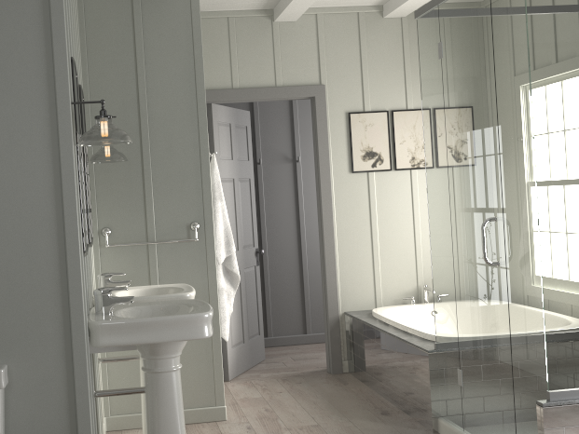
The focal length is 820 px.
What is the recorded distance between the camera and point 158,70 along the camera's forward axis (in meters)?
5.02

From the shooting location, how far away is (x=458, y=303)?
14.4ft

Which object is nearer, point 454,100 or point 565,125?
point 565,125

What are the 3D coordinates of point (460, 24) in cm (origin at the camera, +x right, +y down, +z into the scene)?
(83, -94, 412)

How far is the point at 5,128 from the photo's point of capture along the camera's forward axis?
10.3 ft

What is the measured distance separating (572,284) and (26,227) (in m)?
2.25

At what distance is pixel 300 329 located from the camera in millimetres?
7621

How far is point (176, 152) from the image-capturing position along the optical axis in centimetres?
505

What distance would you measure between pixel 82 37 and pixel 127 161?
2.62 feet

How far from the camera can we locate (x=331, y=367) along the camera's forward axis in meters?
6.32

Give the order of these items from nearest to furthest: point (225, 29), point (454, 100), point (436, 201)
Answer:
point (454, 100) → point (436, 201) → point (225, 29)

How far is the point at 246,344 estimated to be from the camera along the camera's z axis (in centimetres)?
658

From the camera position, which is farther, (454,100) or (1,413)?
(454,100)

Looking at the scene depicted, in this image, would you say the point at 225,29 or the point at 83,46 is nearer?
the point at 83,46

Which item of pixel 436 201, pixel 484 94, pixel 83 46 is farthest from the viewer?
pixel 83 46

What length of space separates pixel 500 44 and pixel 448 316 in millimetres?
1518

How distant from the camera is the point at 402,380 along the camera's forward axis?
16.9 ft

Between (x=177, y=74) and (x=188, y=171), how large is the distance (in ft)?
1.98

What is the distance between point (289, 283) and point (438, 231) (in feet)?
10.4

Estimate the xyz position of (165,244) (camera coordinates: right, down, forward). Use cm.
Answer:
(-77, 17, 504)

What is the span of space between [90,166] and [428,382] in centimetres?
234

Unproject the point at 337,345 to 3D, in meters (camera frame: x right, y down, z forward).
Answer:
(0.35, 0.97, 6.31)

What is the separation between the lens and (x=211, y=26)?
6103 mm
